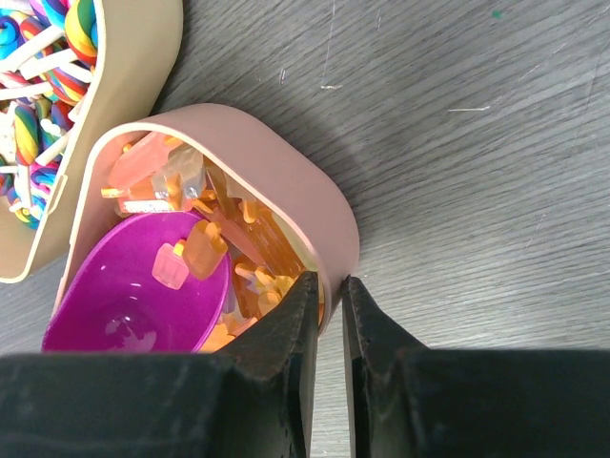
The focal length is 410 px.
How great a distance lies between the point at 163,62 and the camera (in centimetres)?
14.9

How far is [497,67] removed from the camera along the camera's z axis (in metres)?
0.119

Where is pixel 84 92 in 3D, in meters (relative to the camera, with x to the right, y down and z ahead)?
(-0.074, -0.046, 0.145)

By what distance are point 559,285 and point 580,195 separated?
1.41 inches

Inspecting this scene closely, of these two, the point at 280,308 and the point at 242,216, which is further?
the point at 242,216

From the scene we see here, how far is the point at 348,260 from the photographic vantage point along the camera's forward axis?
0.143 metres

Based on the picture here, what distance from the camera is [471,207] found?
142 mm

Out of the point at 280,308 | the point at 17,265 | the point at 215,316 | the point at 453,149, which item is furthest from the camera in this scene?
the point at 17,265

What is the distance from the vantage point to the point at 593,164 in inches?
4.72

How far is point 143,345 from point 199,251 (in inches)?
1.78

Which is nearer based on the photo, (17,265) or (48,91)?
(48,91)

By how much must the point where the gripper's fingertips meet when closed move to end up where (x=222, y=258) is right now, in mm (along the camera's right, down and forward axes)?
(-40, -9, 10)

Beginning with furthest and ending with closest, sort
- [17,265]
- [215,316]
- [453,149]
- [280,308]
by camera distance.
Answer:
[17,265] > [215,316] > [453,149] > [280,308]

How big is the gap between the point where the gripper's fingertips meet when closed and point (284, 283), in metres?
0.019

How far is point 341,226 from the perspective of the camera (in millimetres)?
140

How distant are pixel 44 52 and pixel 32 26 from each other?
1.1cm

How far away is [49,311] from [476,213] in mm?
298

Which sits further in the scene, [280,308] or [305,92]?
[305,92]

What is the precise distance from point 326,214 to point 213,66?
74 mm

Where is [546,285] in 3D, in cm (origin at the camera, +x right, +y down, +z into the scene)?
(8.9, 2.1, 14.4)

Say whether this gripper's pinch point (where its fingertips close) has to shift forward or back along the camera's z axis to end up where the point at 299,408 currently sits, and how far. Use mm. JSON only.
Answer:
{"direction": "back", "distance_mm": 69}

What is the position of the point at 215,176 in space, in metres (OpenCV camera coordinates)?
(-0.031, -0.018, 0.147)

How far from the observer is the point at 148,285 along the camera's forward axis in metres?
0.168

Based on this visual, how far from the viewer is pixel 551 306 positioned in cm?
14.7

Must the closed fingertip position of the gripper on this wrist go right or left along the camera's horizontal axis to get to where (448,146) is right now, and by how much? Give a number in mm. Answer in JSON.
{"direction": "right", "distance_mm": 39}

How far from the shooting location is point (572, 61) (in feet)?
0.363

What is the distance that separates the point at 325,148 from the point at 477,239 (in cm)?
6.5
